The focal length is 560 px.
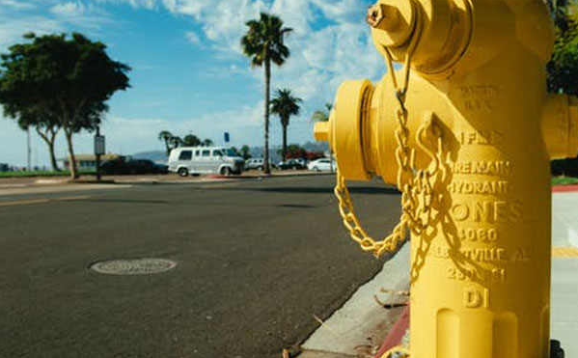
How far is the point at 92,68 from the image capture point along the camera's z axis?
87.9 feet

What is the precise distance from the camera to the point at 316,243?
7652mm

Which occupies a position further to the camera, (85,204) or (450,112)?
(85,204)

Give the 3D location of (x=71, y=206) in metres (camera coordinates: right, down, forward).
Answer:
(-5.05, 0.63, 13.06)

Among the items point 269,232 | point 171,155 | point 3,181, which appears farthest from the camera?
point 171,155

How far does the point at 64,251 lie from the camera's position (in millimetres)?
6931

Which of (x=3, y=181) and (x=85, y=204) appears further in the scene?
(x=3, y=181)

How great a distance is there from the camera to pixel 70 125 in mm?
28770

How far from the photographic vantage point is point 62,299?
4718mm

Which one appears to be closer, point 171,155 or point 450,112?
point 450,112

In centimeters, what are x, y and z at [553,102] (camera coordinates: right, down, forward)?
(83, -24, 176)

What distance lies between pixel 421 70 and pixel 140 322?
10.3 ft

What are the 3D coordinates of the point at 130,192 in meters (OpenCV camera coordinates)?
(-5.38, 0.46, 19.10)

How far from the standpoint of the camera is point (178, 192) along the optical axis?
1865cm

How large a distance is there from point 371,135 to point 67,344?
2.73 metres

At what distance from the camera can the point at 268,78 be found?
1613 inches

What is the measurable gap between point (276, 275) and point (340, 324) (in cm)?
165

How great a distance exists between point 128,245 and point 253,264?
6.92 ft

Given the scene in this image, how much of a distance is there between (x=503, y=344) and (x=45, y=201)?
1451cm

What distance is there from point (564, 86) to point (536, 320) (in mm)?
27124

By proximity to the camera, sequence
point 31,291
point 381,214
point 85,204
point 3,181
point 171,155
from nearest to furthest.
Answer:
1. point 31,291
2. point 381,214
3. point 85,204
4. point 3,181
5. point 171,155

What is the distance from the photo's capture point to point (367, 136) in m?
1.89

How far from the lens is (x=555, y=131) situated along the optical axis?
5.76 ft
